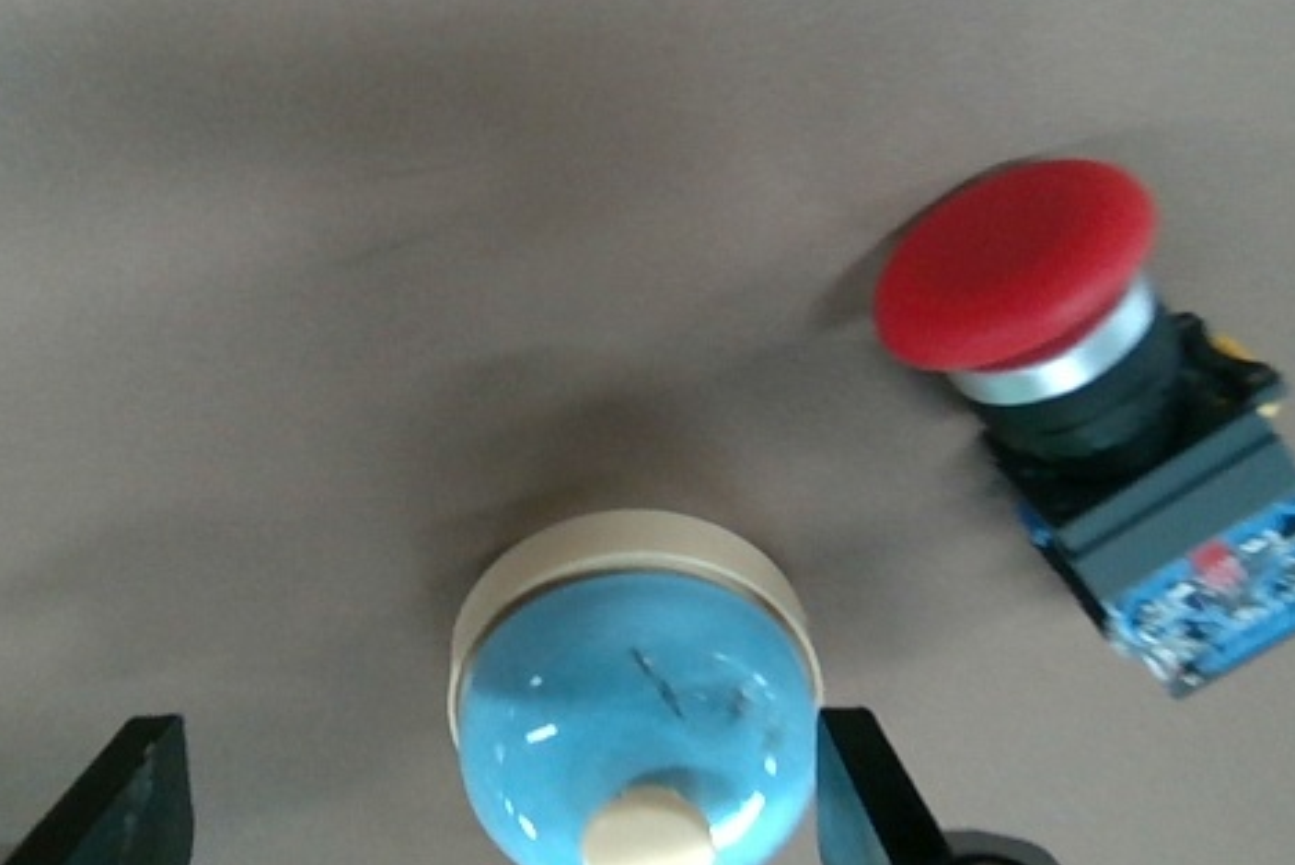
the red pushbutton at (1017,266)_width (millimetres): 37
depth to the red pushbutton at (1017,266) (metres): 0.136
